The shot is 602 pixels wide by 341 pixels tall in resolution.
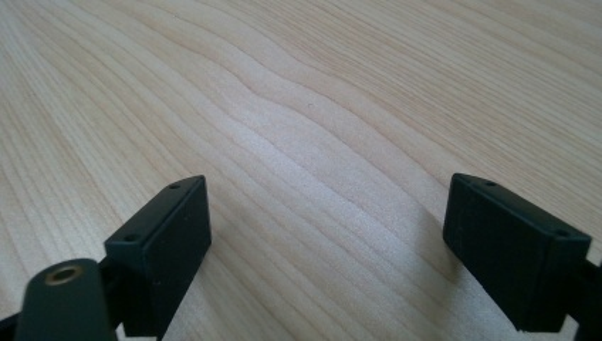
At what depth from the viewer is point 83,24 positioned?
0.154 metres

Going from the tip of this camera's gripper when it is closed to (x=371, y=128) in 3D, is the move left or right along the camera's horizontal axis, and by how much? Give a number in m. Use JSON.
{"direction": "right", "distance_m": 0.020}

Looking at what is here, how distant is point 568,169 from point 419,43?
0.269ft

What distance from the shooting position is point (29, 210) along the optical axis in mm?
106

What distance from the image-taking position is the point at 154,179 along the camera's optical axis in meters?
0.112

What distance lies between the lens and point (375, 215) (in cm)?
10.6

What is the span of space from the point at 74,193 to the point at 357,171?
4.01 inches

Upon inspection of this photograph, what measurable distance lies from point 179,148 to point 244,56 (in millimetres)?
55

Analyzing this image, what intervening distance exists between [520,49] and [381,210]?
0.114 metres

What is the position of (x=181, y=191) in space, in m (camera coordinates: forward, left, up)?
(0.078, 0.030, -0.005)

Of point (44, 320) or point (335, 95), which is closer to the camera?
point (44, 320)

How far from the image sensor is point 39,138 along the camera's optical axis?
0.121m

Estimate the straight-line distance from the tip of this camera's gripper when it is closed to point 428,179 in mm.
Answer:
38

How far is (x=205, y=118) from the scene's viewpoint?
126mm

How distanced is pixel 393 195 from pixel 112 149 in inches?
4.22

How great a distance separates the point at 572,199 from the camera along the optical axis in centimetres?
10.9

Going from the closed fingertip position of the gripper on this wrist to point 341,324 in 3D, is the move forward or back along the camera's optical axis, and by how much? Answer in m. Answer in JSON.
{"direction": "back", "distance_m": 0.023}

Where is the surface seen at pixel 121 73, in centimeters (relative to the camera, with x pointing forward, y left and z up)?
(13.8, 8.1, 4.4)

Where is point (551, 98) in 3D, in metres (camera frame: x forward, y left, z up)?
(0.132, -0.108, 0.031)

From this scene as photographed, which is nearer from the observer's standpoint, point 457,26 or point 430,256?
point 430,256

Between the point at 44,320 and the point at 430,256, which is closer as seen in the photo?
the point at 44,320

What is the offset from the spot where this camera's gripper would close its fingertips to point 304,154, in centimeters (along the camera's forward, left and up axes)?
(0.5, 0.7, 1.3)

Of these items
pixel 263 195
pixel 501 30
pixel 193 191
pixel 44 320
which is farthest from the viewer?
pixel 501 30

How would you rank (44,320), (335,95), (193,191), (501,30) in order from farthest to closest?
(501,30)
(335,95)
(193,191)
(44,320)

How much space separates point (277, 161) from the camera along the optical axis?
116 millimetres

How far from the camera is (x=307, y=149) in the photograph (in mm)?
119

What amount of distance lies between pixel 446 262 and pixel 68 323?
0.318 feet
